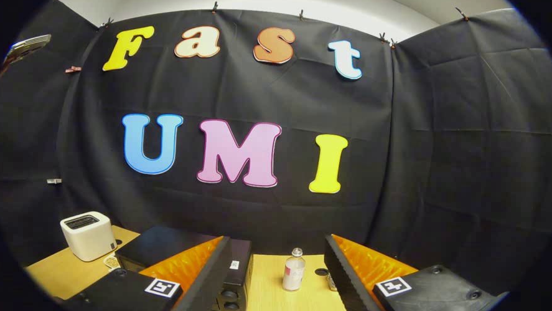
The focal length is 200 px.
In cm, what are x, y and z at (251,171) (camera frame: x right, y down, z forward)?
(-10.4, 7.6, 86.7)

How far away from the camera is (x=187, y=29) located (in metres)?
0.800

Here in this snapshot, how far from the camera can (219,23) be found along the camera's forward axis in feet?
2.700

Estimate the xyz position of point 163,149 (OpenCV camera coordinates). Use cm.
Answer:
(-50.2, -2.8, 81.2)

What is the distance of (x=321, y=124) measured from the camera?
90.1 centimetres

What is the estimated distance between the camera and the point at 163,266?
0.087 m

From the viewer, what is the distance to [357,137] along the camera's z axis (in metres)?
0.925

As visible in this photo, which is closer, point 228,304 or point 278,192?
point 228,304

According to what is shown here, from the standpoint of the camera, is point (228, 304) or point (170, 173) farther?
point (170, 173)

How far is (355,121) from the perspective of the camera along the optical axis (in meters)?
0.922

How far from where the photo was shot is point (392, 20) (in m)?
0.964

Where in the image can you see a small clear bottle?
(294,270)

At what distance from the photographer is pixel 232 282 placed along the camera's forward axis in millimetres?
330

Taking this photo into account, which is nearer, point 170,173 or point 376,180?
point 170,173

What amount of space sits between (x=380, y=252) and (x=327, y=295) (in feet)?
1.863

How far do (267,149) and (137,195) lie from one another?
0.674 metres

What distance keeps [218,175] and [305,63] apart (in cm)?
72.1

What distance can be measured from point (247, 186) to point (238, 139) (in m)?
0.237
